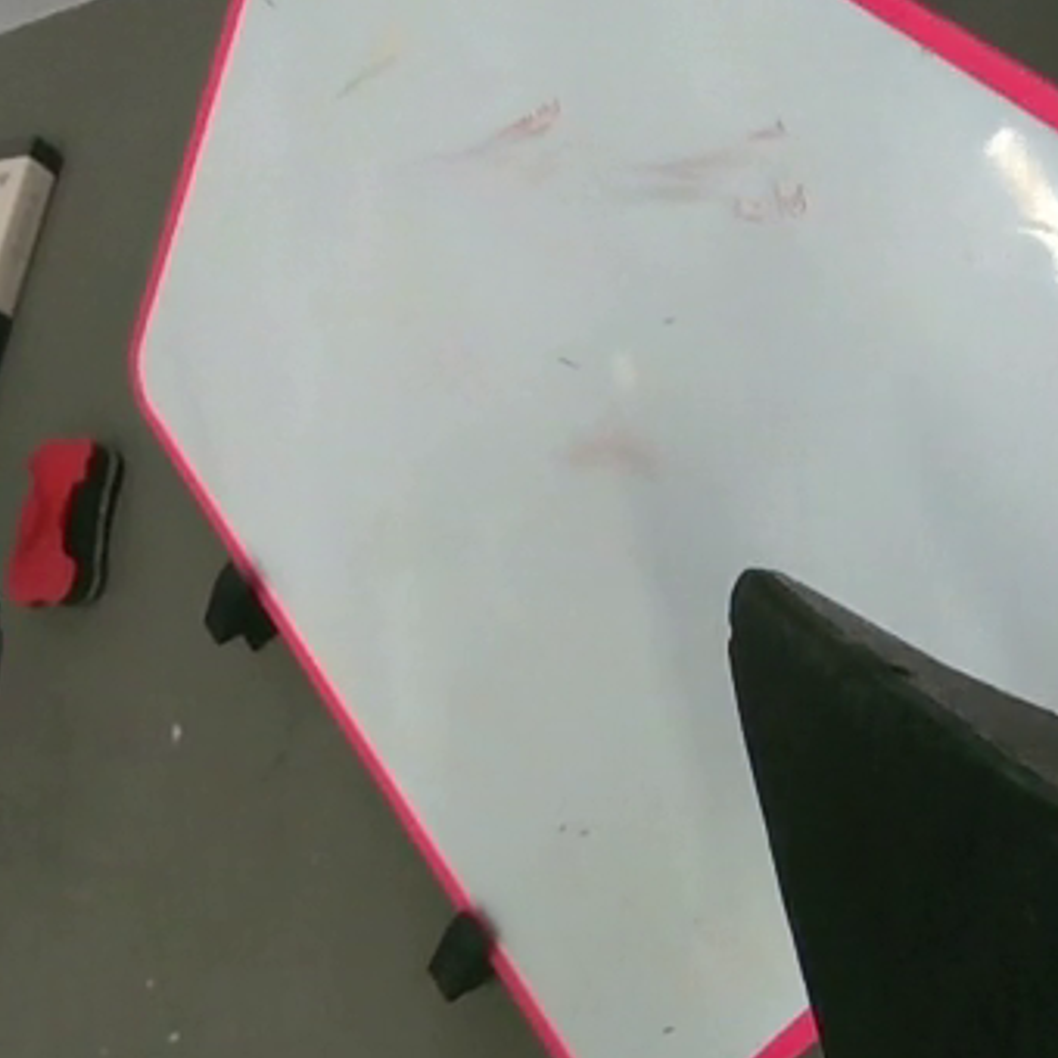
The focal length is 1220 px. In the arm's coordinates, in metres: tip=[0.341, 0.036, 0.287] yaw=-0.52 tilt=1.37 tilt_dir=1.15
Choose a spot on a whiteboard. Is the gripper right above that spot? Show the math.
Whiteboard: at (620, 262)
Spot straight below the gripper: (691, 824)
Error right in the image: about 0.009 m, after correcting for the viewing angle (in raw pixels, the point is left of the landing spot)
Error up in the image: about 0.125 m
Image right, in the arm's axes = (cos(yaw), sin(yaw)) = (cos(-0.52), sin(-0.52)) = (0.868, -0.497)
Image up, in the arm's axes = (-sin(yaw), cos(yaw)) = (0.497, 0.868)
Move = error right * image right + error up * image up = 0.009 * (0.868, -0.497) + 0.125 * (0.497, 0.868) = (0.070, 0.104) m
Goal = tip + move = (0.341, 0.036) + (0.070, 0.104) = (0.411, 0.140) m
Length of the move = sqrt(0.070^2 + 0.104^2) = 0.125 m
Lined up (within 0.02 m)? 0.125 >= 0.02, so no
